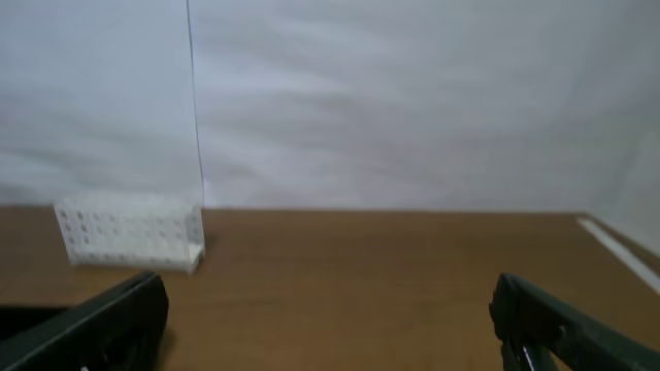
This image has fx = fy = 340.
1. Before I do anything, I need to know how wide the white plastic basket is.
Looks like 102 mm.
